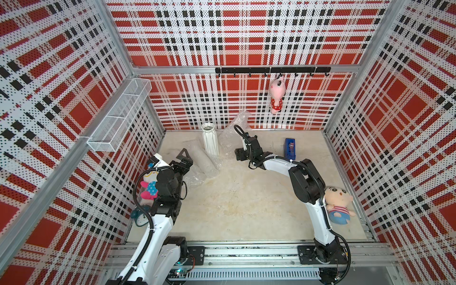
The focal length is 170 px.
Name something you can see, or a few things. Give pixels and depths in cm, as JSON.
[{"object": "tall white ribbed vase", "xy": [209, 137], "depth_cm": 94.2}, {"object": "black hook rail", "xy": [312, 70], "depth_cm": 90.5}, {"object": "pink hanging plush toy", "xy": [277, 86], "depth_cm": 91.7}]
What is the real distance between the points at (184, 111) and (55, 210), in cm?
78.2
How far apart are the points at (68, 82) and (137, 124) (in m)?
0.41
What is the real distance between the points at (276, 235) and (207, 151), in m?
0.57
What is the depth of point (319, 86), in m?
1.02
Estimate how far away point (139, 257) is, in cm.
43.6
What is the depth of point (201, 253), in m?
0.75
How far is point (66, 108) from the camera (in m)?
0.58
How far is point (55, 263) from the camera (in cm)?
53.6
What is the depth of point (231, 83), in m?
1.00
